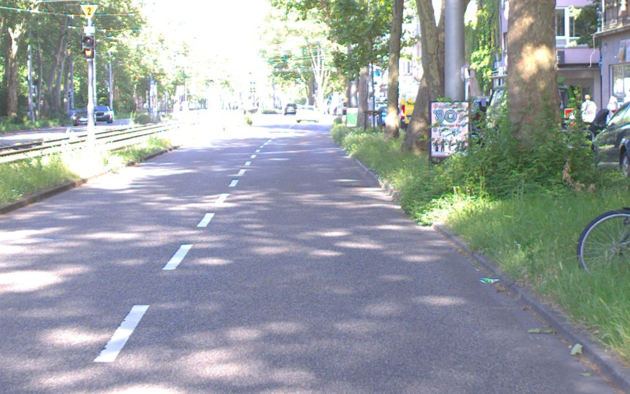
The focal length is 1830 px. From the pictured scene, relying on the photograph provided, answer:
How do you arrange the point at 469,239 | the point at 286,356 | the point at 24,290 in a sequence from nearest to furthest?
the point at 286,356 → the point at 24,290 → the point at 469,239

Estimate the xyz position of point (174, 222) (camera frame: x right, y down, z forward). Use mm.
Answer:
(-1829, 330, 23839)

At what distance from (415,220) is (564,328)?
12113 millimetres

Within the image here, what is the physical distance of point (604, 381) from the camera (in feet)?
33.8

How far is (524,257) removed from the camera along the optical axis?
15739 millimetres

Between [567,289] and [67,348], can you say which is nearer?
[67,348]

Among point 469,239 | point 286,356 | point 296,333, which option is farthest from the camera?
point 469,239

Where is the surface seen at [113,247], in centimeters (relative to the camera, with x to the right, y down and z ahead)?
(-216, 54, 1961)

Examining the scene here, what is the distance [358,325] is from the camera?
1277cm

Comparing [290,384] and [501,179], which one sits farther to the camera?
[501,179]

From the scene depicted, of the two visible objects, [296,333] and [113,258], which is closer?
[296,333]

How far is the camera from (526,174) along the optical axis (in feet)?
74.5

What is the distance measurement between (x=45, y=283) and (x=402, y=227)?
8.30m

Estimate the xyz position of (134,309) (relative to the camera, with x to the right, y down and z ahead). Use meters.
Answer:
(-1.36, 0.84, 13.82)

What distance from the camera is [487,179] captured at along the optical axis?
22715 millimetres

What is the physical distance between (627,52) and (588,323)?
63637mm

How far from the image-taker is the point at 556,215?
63.2 ft

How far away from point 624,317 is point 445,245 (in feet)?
29.0

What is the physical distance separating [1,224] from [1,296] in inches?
357

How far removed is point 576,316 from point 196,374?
312cm

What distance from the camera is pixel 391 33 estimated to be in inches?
2705

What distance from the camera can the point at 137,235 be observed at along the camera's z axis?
21608 mm

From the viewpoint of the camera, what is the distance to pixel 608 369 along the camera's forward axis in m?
10.4
